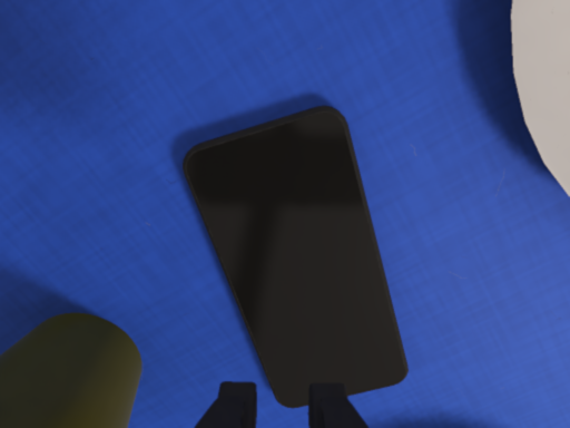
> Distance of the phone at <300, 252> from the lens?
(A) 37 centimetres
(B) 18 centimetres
(B)
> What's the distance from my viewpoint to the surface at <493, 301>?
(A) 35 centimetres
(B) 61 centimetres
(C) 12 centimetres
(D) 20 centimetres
(D)
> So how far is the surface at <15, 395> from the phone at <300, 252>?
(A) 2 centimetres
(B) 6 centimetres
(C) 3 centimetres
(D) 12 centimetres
(D)
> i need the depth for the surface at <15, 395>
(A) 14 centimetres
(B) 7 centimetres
(A)
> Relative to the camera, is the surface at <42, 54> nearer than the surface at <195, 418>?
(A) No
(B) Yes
(B)
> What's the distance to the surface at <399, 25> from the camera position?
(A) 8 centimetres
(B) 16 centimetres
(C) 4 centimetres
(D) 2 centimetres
(B)
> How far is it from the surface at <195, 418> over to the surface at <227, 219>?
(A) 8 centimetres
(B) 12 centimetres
(B)
